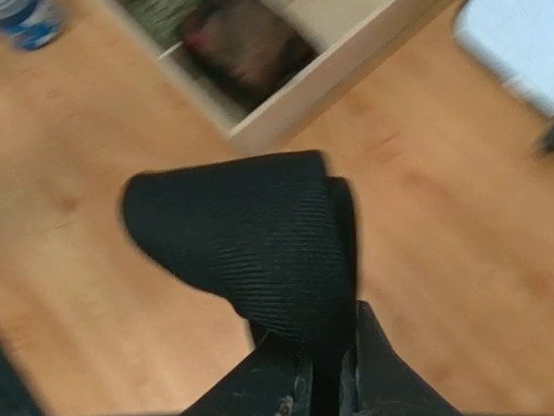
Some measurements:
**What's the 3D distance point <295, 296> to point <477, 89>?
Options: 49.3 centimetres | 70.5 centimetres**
49.3 centimetres

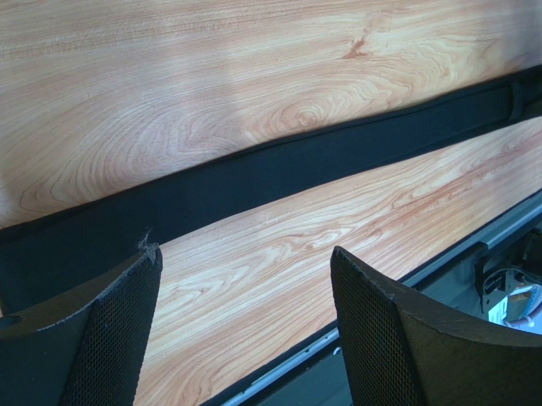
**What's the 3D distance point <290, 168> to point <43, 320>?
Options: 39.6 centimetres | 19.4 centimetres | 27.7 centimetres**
19.4 centimetres

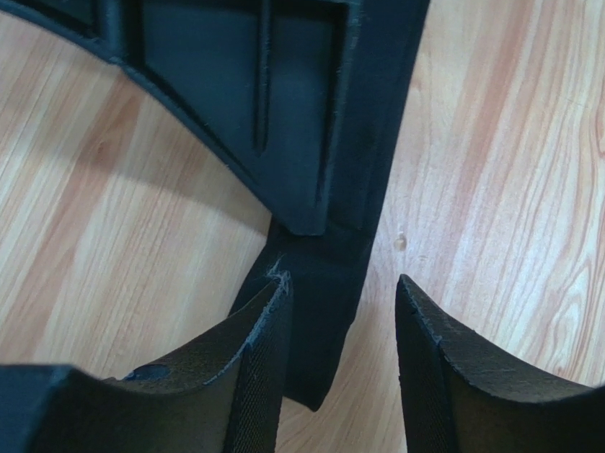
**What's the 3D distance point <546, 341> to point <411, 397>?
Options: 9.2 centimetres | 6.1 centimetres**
9.2 centimetres

